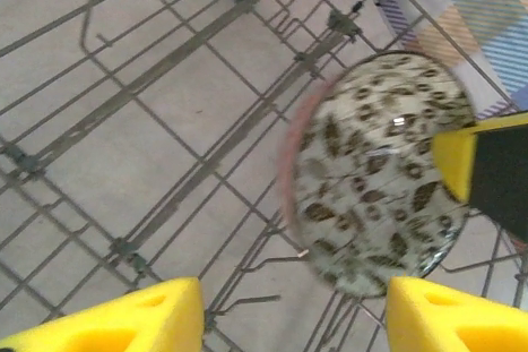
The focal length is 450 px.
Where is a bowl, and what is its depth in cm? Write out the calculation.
Location: (382, 171)
Opposite edges: (365, 298), (384, 52)
Span in the image = sqrt((384 - 365)**2 + (298 - 52)**2) = 247 px
Real span ~ 12.7 cm
Distance = focal length * real span / span in the image = 450 * 12.7 / 247 = 23.1 cm
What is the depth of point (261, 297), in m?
0.430
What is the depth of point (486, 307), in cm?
7.4
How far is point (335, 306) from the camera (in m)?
0.458
